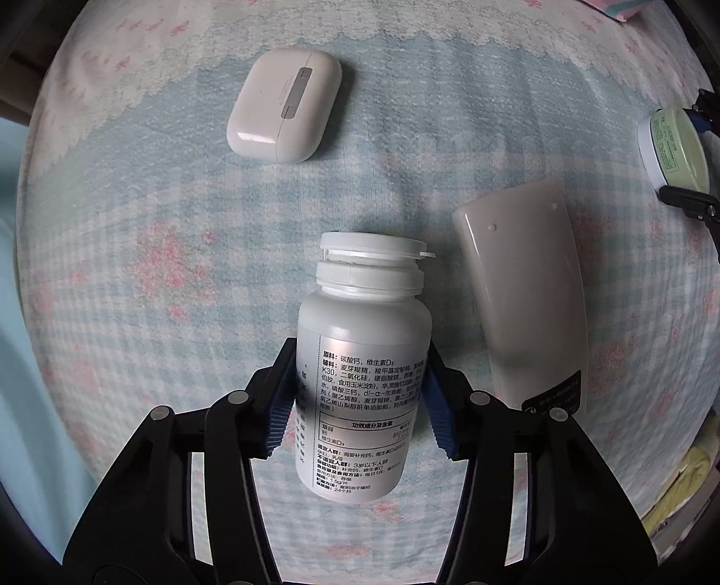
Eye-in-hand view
**I need the width of the white pill bottle.
a: 0.9 centimeters
b: 2.0 centimeters
c: 4.2 centimeters
d: 8.9 centimeters**
c

**Estimate depth: the white earbud case.
a: 8.5 centimeters
b: 3.0 centimeters
c: 1.8 centimeters
d: 5.0 centimeters**
a

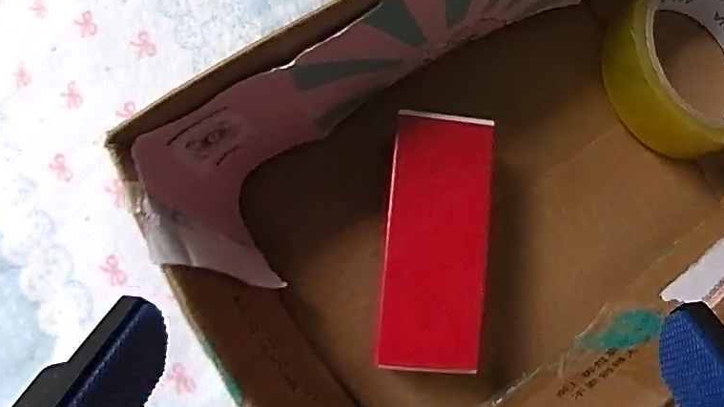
**I need the width of the red box.
a: 11.6 centimeters
b: 7.0 centimeters
c: 4.2 centimeters
d: 2.5 centimeters**
c

**Estimate depth: the red box.
a: 37.7 centimeters
b: 22.7 centimeters
c: 104.2 centimeters
d: 62.7 centimeters**
b

